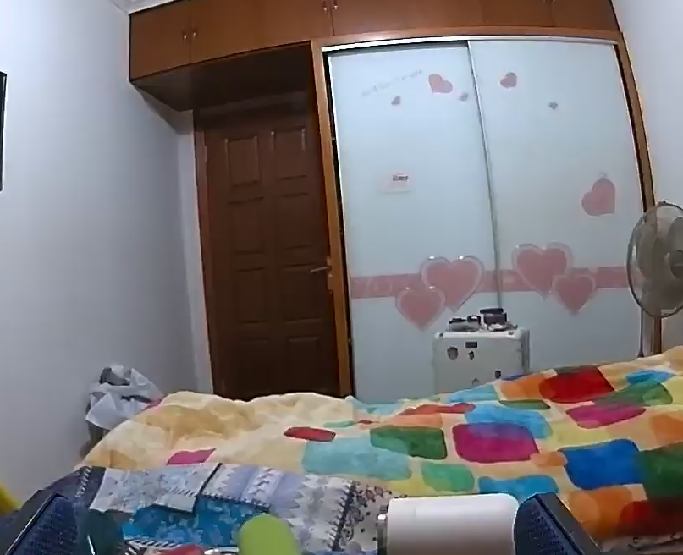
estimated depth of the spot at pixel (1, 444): 1.40 m
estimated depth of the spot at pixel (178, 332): 2.91 m
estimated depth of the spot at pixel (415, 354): 2.38 m
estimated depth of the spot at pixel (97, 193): 2.20 m
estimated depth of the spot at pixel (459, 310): 2.34 m
